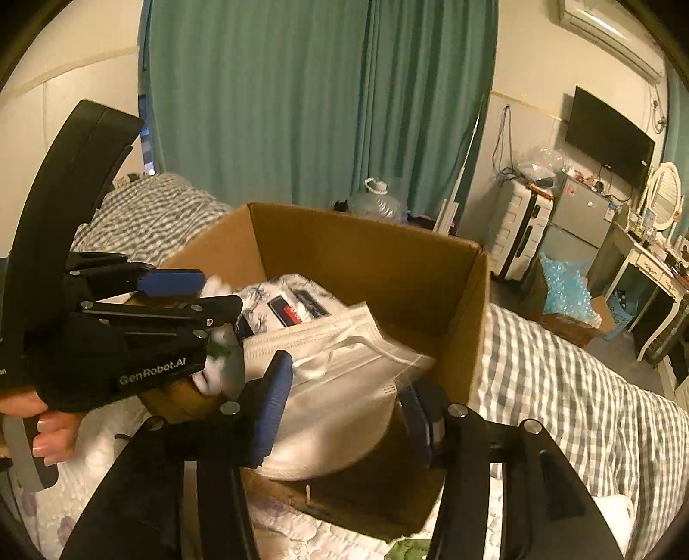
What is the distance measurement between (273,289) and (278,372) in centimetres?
11.4

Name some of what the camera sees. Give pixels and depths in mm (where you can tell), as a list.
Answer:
- floral quilt (108, 452)
- floral tissue pack (284, 301): 192 mm
- white face mask (345, 379): 132 mm
- grey checked blanket (560, 375): 224 mm
- cardboard box (366, 245): 212 mm

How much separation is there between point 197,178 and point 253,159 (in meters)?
0.32

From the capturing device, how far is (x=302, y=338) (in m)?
0.15

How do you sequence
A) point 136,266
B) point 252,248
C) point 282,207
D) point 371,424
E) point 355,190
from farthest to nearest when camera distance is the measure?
1. point 355,190
2. point 252,248
3. point 282,207
4. point 136,266
5. point 371,424

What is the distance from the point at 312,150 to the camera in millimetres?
1450

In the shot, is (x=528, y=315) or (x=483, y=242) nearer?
(x=528, y=315)

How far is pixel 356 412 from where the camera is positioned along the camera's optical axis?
114 mm

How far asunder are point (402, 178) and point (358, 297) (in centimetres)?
186.5

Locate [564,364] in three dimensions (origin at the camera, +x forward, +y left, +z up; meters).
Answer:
(0.235, -0.273, -0.094)

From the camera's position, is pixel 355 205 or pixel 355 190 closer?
pixel 355 205

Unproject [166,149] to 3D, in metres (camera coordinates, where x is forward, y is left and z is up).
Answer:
(0.714, 0.651, 0.510)

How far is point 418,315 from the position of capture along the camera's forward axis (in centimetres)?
23.5

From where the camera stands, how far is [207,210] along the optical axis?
0.44 m

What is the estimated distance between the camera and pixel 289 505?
0.07 meters

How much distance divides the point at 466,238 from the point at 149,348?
79.95 inches

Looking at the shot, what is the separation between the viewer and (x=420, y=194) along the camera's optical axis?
1.87 metres

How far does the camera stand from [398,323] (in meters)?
0.25
